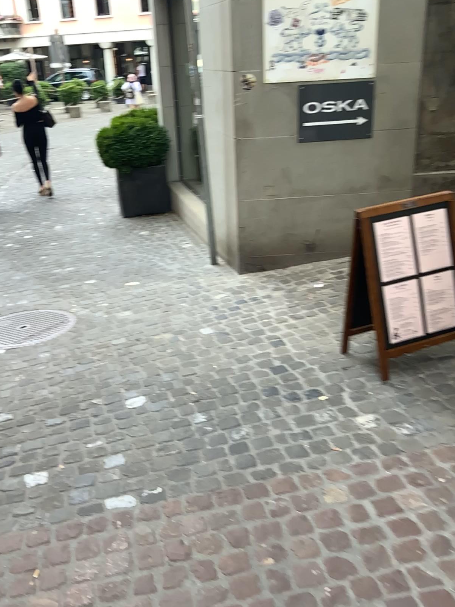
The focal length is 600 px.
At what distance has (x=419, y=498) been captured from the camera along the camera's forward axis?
7.23 feet

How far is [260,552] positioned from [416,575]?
0.50 metres

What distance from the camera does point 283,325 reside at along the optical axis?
12.5ft

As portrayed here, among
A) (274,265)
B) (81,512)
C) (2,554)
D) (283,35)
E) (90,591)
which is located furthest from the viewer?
(274,265)

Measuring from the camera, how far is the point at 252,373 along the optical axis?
10.6ft

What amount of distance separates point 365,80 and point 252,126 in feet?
2.89

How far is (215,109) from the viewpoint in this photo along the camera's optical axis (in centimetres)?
475

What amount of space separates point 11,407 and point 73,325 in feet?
3.75

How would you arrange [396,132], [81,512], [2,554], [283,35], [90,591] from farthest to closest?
[396,132], [283,35], [81,512], [2,554], [90,591]

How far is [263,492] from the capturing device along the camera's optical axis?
2.32 meters

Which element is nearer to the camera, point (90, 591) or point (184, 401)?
point (90, 591)

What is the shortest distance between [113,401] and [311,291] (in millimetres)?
1845

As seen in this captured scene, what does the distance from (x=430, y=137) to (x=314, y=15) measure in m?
1.23

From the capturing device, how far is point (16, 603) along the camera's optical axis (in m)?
1.90

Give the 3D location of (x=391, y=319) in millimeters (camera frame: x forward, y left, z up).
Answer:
(3004, -811, -79)

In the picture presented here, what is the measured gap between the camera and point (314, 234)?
4.90 metres

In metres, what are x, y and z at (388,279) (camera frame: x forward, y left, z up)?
(2.97, -0.79, 0.12)

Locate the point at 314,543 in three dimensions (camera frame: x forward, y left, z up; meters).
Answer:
(2.03, -0.29, -0.81)

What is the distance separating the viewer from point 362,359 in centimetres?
325

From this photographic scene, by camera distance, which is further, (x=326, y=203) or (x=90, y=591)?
(x=326, y=203)

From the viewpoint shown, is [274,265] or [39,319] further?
[274,265]

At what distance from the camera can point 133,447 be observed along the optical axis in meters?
2.69

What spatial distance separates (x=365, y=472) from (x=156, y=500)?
2.72 ft
